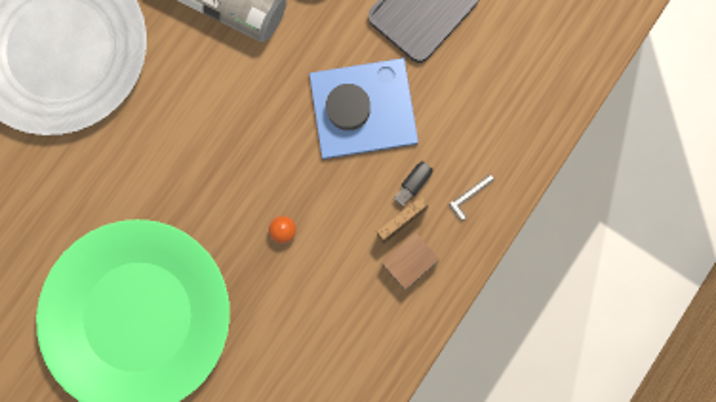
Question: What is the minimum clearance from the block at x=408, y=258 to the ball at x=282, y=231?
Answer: 3.4 inches

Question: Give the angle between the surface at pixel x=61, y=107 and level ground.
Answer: 22°

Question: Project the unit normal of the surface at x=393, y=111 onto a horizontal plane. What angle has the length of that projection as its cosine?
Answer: 90°

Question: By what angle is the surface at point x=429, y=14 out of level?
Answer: 0°

